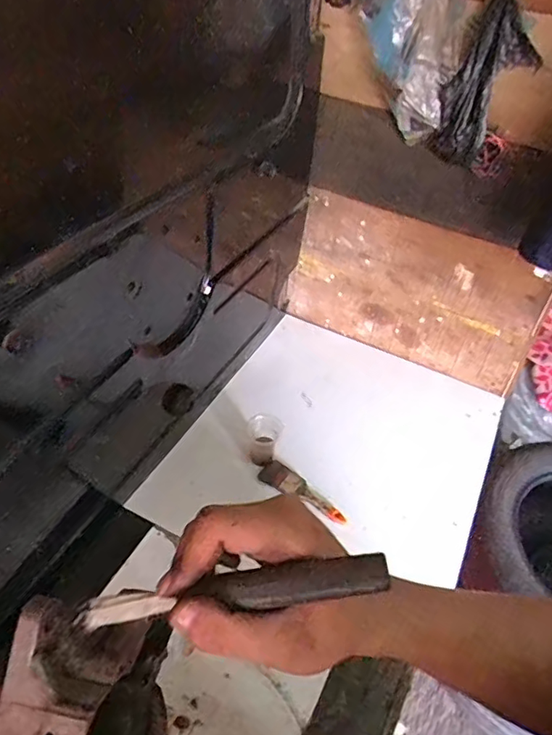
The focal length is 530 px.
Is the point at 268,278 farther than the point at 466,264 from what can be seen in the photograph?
Yes

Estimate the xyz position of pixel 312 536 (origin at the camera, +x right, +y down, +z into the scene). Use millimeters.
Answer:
(19, 88, 280)

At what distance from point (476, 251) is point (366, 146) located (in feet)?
0.97

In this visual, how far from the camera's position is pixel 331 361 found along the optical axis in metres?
1.29

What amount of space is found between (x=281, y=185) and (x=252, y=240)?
0.15 metres

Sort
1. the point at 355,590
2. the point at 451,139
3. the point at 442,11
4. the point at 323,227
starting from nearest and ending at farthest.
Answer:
the point at 355,590 < the point at 442,11 < the point at 451,139 < the point at 323,227

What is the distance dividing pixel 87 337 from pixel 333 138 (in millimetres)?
615

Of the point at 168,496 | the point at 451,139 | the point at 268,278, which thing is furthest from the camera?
the point at 268,278

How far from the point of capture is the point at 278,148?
42.67 inches

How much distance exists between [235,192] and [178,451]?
56.3 cm

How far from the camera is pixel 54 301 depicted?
0.86 meters

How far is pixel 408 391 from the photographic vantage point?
1.25 metres

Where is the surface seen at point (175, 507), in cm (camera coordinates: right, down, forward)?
(-17.8, 24.9, 96.5)

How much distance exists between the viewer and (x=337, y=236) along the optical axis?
3.754ft

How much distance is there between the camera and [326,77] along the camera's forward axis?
37.50 inches

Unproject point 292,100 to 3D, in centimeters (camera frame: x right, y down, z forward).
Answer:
(3.2, -51.0, 100.0)

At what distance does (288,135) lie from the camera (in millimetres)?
1050

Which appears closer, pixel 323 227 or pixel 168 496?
pixel 168 496

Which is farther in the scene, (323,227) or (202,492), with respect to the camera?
(323,227)

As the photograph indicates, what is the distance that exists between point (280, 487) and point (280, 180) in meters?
0.63

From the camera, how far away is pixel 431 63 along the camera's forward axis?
81.8 cm

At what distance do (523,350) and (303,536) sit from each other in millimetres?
977

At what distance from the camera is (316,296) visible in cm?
126.3
